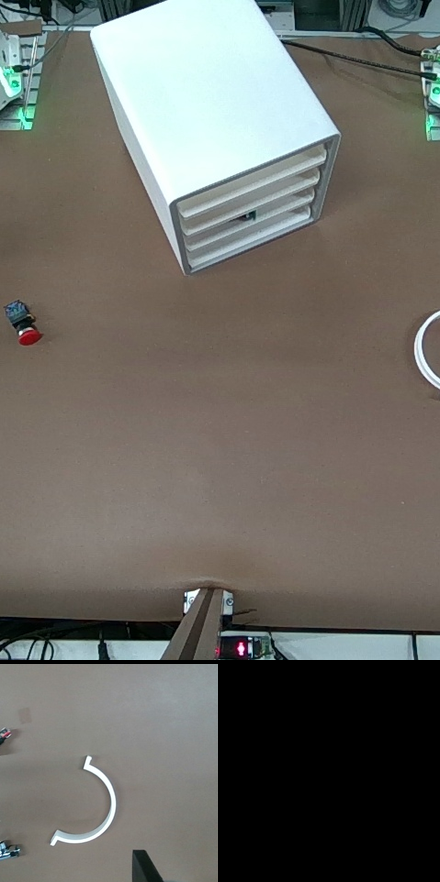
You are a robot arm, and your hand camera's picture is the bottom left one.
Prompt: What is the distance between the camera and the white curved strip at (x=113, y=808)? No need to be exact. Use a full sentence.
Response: Along the camera's viewing axis, the white curved strip at (x=113, y=808) is 543 millimeters out.

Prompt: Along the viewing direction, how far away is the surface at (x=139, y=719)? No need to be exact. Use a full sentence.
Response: From the lens, the surface at (x=139, y=719) is about 532 millimeters away.

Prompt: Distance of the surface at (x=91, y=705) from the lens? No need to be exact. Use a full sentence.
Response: The distance from the camera to the surface at (x=91, y=705) is 519 millimeters.

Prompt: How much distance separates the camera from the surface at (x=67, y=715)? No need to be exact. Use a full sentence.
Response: In this image, the depth of the surface at (x=67, y=715) is roughly 519 millimeters.

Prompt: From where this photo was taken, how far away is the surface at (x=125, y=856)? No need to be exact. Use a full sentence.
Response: The camera sees the surface at (x=125, y=856) at a depth of 577 millimeters.

